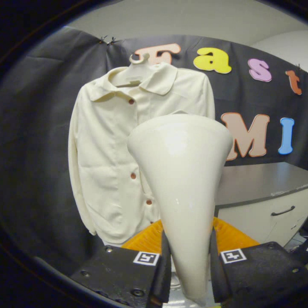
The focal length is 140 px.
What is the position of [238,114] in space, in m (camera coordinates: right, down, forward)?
(0.416, -0.237, 0.576)

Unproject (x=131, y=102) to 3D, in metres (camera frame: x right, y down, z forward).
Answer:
(-0.059, -0.134, 0.294)

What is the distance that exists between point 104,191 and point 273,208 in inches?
18.54

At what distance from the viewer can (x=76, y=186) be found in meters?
0.359

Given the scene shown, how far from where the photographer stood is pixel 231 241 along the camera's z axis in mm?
73

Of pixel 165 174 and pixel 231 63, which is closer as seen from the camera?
pixel 165 174

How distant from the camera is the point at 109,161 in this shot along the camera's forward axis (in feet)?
1.045

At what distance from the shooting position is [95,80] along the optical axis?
32.5 centimetres

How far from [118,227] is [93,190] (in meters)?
0.141

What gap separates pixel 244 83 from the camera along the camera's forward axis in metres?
0.523

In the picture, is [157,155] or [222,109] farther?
[222,109]

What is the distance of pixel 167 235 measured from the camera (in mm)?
97

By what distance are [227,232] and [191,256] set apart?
0.131ft

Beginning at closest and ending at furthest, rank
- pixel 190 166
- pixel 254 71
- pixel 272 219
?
1. pixel 190 166
2. pixel 272 219
3. pixel 254 71

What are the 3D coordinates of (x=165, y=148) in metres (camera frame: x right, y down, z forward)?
(0.009, -0.005, 0.109)

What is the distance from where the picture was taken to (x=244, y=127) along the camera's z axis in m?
0.586

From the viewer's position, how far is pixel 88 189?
0.336m

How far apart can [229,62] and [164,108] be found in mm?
618

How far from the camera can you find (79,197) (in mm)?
364

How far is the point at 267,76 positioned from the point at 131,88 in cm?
79.1

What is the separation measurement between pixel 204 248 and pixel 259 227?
37.6cm

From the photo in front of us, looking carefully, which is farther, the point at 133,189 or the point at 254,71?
the point at 254,71

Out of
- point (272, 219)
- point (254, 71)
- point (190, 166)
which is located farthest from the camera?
point (254, 71)
